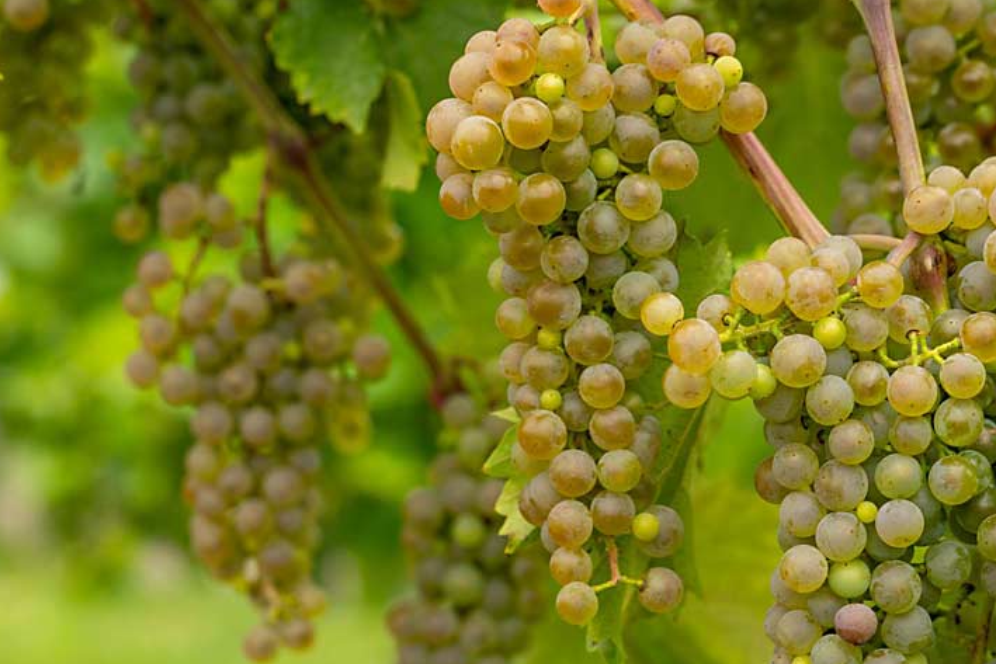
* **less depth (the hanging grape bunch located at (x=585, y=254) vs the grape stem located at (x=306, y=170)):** the hanging grape bunch
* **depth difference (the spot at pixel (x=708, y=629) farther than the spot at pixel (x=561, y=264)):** 22.5 centimetres
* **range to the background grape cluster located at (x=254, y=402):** 83.8 centimetres
